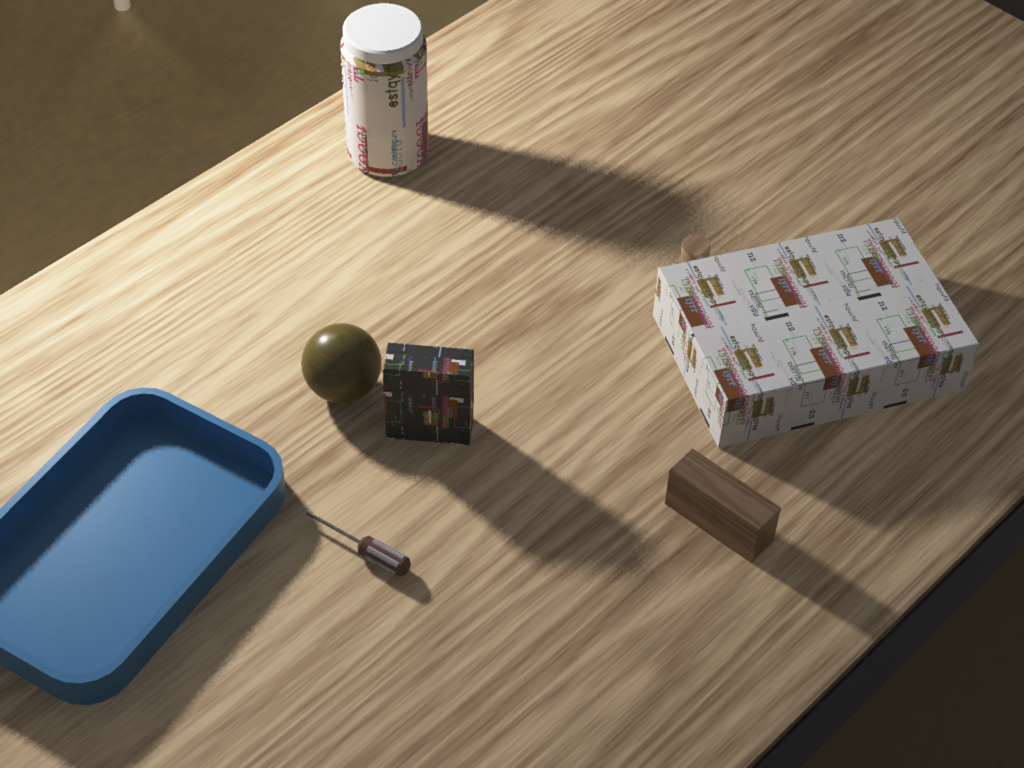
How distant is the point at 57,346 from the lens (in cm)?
155.7

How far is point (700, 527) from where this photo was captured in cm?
144.3

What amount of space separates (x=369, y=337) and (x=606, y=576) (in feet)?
0.92

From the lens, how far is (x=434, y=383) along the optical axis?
4.723 ft

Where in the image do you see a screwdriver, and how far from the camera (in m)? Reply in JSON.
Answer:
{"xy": [375, 551], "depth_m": 1.402}

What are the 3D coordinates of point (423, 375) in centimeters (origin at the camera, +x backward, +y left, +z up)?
(-143.4, 7.0, 0.7)

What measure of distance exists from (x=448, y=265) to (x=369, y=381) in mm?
186

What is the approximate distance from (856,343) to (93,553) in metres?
0.64

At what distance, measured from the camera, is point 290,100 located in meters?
3.06

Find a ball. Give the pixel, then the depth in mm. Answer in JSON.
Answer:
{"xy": [341, 363], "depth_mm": 1473}

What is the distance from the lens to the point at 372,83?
1.61 metres

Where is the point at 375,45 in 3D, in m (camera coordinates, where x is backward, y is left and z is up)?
(-1.597, 0.120, 0.298)

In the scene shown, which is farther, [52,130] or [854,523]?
[52,130]

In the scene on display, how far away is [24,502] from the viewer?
1419 millimetres

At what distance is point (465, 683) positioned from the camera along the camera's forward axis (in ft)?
4.42

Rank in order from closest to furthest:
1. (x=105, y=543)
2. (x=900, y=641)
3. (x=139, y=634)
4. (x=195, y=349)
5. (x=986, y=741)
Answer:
(x=900, y=641), (x=139, y=634), (x=105, y=543), (x=195, y=349), (x=986, y=741)

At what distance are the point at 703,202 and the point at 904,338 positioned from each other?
0.27 metres

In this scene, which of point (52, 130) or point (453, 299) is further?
point (52, 130)

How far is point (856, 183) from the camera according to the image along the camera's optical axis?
1.71 meters
